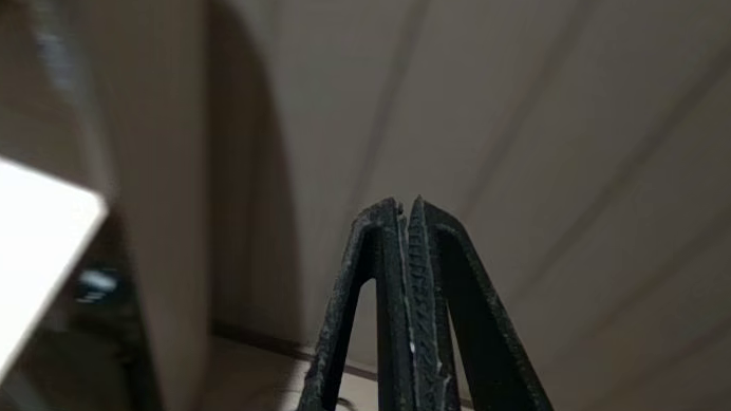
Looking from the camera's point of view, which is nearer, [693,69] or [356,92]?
[693,69]

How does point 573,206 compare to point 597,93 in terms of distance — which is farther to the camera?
point 573,206

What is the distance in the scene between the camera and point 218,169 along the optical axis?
839mm

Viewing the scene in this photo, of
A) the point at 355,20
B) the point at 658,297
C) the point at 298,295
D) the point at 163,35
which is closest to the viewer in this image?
the point at 163,35

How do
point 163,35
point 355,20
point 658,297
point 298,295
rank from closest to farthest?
point 163,35 → point 355,20 → point 658,297 → point 298,295

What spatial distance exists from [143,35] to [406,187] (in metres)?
0.380

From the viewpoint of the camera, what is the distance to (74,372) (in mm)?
1191

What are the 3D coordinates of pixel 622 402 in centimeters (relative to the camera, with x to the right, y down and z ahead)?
(39.6, 30.6, 104.0)

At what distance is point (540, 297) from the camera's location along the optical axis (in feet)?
2.833

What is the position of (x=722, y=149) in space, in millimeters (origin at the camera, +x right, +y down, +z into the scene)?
(303, -47, 588)

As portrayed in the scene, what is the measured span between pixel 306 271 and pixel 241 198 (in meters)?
0.173

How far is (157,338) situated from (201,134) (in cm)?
21.8

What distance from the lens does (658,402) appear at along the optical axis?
1002 millimetres

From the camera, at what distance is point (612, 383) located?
994 mm

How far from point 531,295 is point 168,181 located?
19.36 inches

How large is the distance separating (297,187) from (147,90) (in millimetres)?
358

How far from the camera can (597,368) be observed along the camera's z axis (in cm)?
97.0

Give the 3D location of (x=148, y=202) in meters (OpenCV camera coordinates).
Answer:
(-0.179, -0.002, 0.546)

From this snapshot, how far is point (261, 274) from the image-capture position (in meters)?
1.041

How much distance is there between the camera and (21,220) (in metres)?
0.506

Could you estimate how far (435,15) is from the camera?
57.3 centimetres

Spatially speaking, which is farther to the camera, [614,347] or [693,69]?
[614,347]

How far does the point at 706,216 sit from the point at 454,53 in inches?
11.50
